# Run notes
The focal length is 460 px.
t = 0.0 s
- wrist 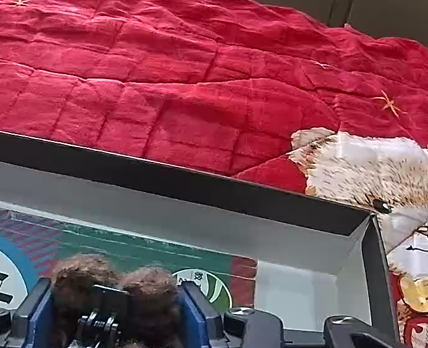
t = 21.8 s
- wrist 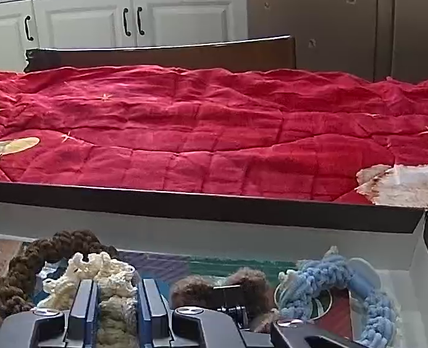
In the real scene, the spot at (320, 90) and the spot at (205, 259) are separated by 31 centimetres, point to point.
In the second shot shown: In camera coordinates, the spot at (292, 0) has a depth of 128 centimetres.
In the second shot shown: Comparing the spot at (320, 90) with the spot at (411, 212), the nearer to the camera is the spot at (411, 212).
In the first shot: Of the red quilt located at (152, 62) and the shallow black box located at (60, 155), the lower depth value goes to the shallow black box.
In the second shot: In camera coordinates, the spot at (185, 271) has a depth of 24 centimetres.
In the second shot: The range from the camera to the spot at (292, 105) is 48 centimetres.
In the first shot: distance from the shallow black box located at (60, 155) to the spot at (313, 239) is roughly 12 centimetres
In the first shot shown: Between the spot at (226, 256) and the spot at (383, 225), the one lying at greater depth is the spot at (383, 225).
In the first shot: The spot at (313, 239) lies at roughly 20 centimetres from the camera.
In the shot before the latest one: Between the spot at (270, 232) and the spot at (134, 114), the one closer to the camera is the spot at (270, 232).
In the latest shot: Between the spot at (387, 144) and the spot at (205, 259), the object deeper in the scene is the spot at (387, 144).
